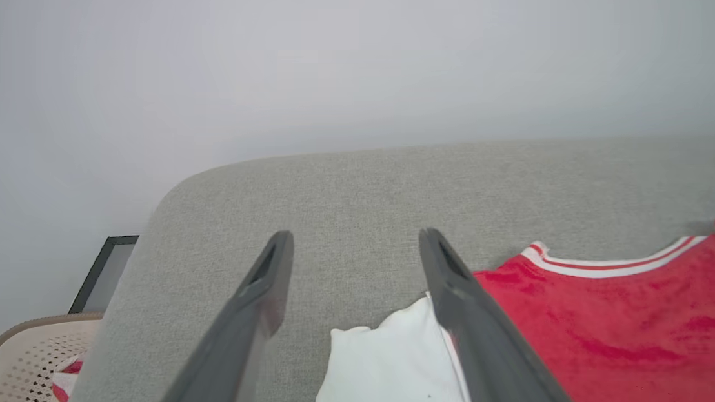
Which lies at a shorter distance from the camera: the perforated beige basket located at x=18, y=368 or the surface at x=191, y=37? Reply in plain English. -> The surface at x=191, y=37 is nearer the lens.
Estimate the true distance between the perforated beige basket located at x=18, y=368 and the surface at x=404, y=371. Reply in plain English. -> Approximately 60.0 centimetres.
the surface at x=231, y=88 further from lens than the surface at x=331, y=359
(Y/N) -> Y
